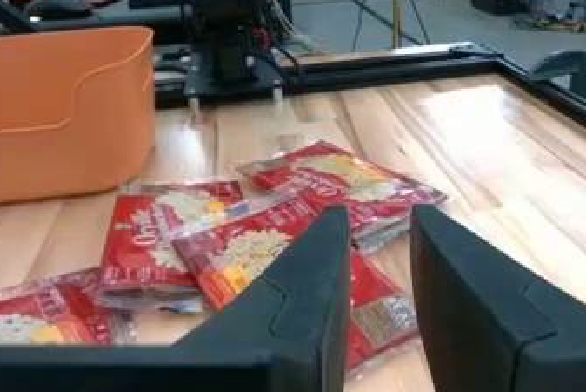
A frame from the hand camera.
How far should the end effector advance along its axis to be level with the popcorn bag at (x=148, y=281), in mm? 209 millimetres
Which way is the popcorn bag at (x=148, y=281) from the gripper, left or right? Left
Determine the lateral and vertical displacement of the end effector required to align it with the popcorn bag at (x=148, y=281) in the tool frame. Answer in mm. Left 129 millimetres and down 164 millimetres
